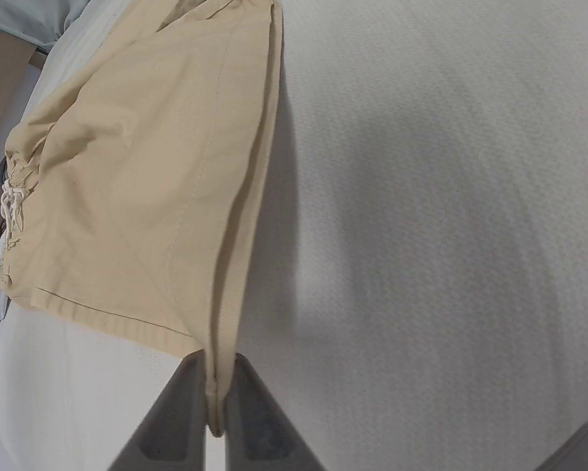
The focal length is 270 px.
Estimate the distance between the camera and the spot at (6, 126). 0.617 m
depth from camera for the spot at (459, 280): 0.079 m
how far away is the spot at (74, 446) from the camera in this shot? 0.136 m
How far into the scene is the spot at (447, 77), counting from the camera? 0.089 m
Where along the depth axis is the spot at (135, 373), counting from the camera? 0.127 m
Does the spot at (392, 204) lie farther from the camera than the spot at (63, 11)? No
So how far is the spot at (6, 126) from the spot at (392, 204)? 1.280 m
